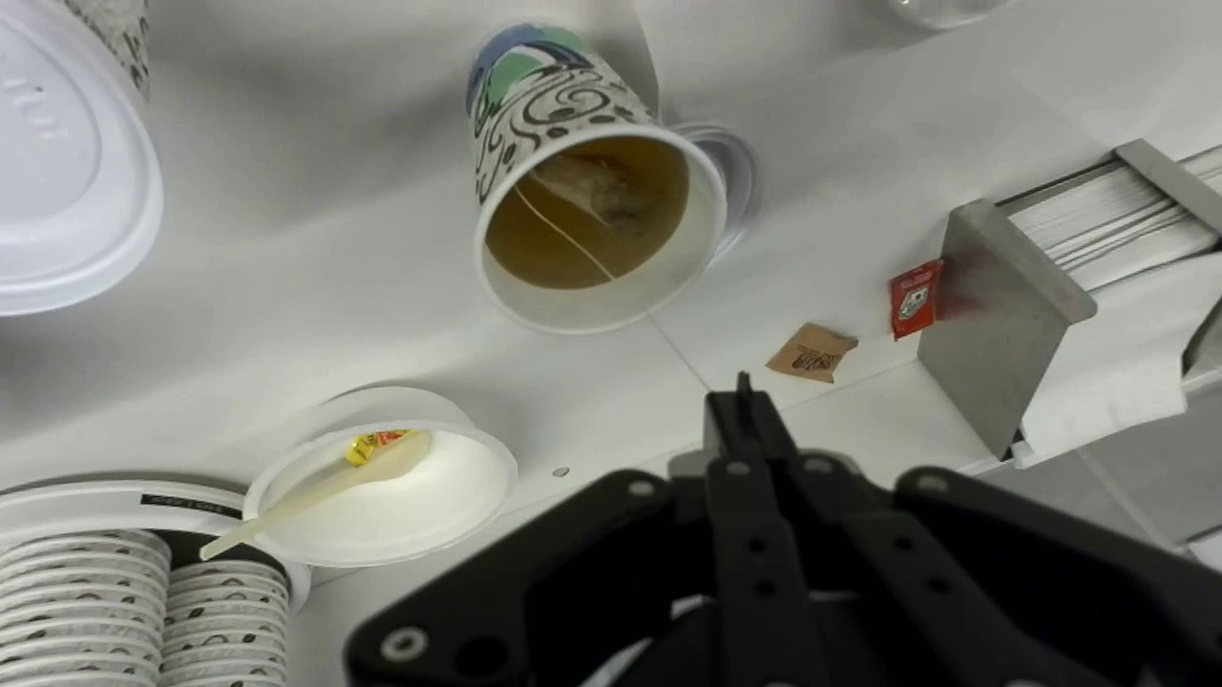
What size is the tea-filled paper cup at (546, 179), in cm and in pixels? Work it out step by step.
Physical span ≈ 10.7 cm
Opposite edges: (467, 106), (674, 295)
Span in the image = √((674 − 467)² + (295 − 106)²) = 280 px
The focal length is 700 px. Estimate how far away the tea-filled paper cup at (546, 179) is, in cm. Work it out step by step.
Depth = focal length × physical span ÷ span in the image = 700 × 10.7 ÷ 280 = 26.7 cm
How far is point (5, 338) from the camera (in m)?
0.33
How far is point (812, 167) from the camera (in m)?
0.40
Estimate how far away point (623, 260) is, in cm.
28.2
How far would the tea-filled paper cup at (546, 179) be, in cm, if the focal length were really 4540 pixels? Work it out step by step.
Depth = focal length × physical span ÷ span in the image = 4540 × 10.7 ÷ 280 = 173.5 cm
